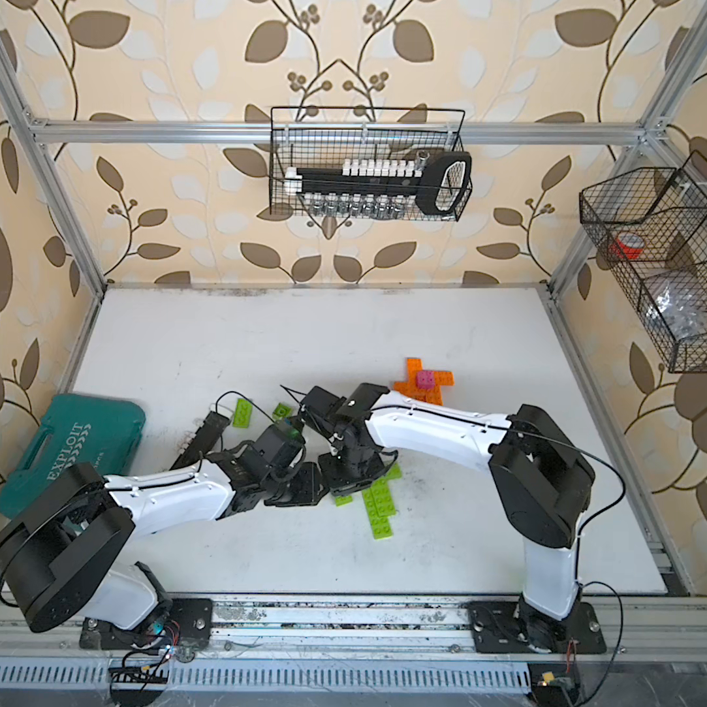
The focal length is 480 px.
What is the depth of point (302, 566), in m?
0.824
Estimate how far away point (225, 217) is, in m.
1.105
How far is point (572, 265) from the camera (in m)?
1.189
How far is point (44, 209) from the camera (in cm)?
104.5
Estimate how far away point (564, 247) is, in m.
1.167
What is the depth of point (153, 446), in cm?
95.4
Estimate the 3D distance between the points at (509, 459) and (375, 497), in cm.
43.0
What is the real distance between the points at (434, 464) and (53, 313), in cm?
87.0
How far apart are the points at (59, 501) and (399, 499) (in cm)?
60.9
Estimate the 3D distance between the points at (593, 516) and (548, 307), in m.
0.803
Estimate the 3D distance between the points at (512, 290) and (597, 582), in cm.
71.7
